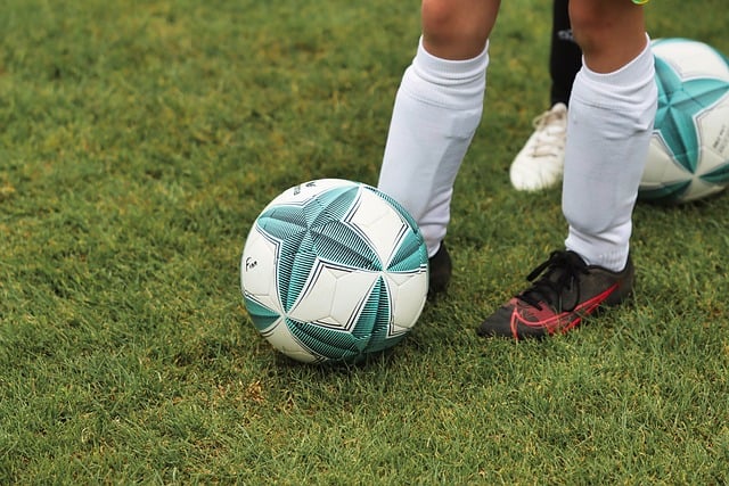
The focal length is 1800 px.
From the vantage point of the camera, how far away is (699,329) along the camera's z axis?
5.05m

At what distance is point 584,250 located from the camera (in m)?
5.24

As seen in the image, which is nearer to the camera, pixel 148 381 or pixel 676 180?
pixel 148 381

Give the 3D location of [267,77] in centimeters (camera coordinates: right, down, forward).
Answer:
(-44, -75, 820)

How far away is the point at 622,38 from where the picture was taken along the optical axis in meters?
4.51

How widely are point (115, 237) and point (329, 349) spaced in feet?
5.21

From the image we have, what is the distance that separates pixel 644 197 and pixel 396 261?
191 centimetres

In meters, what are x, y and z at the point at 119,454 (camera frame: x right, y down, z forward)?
(-0.58, 0.50, 4.29)

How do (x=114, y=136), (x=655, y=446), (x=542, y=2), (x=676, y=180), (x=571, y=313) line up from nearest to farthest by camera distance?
(x=655, y=446)
(x=571, y=313)
(x=676, y=180)
(x=114, y=136)
(x=542, y=2)

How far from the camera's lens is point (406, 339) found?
16.7 feet

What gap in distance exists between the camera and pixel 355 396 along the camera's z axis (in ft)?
15.3

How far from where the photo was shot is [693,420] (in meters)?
4.41

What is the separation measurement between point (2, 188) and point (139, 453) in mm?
2497

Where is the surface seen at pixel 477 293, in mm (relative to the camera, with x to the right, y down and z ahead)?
(348, 154, 5539)

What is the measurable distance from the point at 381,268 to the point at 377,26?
468 centimetres

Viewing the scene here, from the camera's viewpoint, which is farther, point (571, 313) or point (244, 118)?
point (244, 118)

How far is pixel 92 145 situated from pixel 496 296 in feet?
7.46

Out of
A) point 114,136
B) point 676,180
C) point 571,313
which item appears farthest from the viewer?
point 114,136

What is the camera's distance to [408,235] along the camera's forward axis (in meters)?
4.77

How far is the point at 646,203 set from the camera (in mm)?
6399

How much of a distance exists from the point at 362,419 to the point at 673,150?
81.3 inches

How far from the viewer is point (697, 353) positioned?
16.0 ft

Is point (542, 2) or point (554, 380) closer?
point (554, 380)
